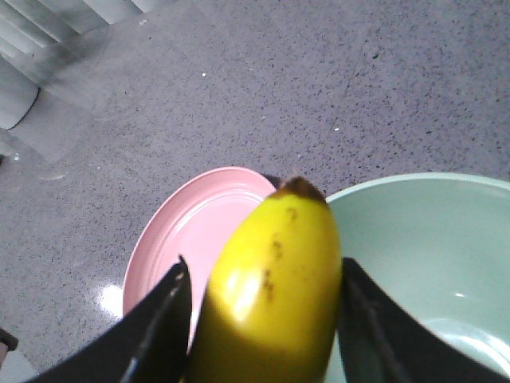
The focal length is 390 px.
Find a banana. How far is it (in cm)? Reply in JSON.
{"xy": [268, 317], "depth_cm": 8.7}
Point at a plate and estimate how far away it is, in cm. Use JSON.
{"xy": [192, 227], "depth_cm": 41.6}
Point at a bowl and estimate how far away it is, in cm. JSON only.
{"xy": [427, 234], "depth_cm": 21.0}
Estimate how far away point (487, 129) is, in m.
0.29
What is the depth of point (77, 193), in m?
0.63
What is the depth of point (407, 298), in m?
0.24
